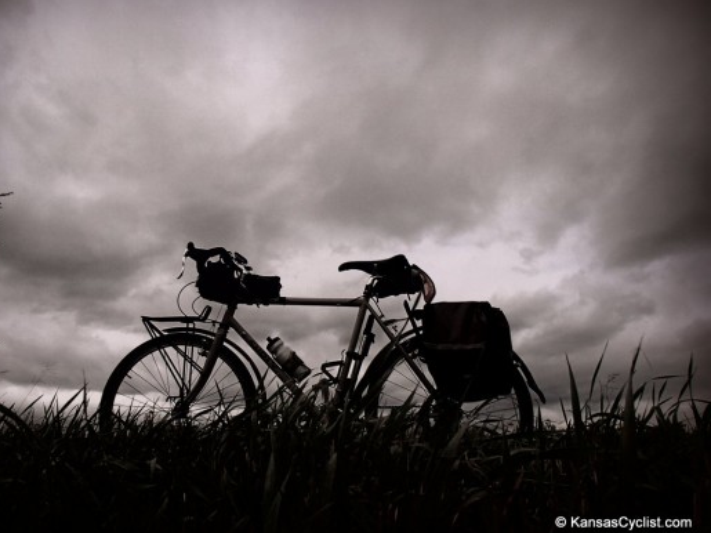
Can you tell if the top tube is more than 500 centimeters away from the camera? Answer yes or no. -> no
how far away is the bicycle saddle from the camera in this shot
Tell me briefly. -> Roughly 247 centimeters from the viewpoint.
From the camera, how far is the pannier bag located at x=468, y=350? Tell me briefly. -> Close to 214 centimeters.
